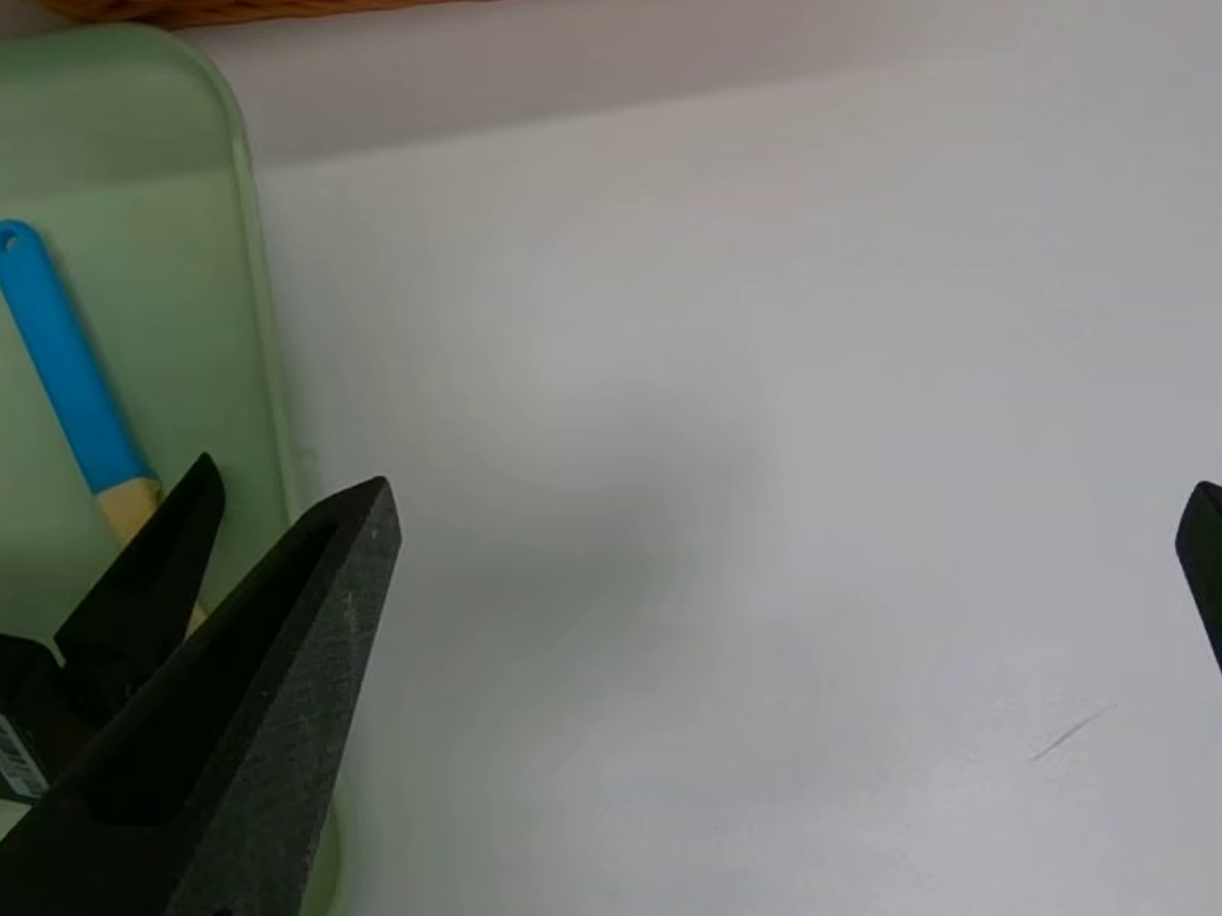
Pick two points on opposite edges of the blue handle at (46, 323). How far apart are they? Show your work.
Real size ~ 7.9 cm
Edges: (0, 223), (121, 483)
Size in the image = sqrt((121 - 0)**2 + (483 - 223)**2) = 287 px
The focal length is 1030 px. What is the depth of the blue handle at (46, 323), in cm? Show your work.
Distance = focal length * real size / size in the image = 1030 * 7.9 / 287 = 28.4 cm
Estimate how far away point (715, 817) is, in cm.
28.4
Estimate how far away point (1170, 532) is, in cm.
29.9
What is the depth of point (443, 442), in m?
0.294
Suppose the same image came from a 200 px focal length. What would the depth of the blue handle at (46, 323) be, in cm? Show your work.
Distance = focal length * real size / size in the image = 200 * 7.9 / 287 = 5.5 cm
